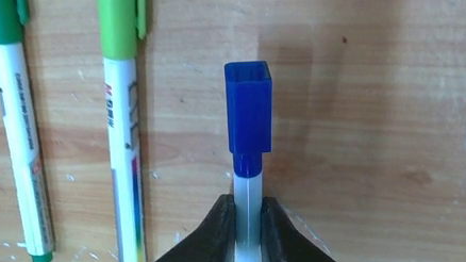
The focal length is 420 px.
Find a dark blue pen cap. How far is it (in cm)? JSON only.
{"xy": [247, 78], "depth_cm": 10.8}
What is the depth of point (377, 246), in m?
0.147
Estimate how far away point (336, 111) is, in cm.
13.0
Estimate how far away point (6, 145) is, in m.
0.171
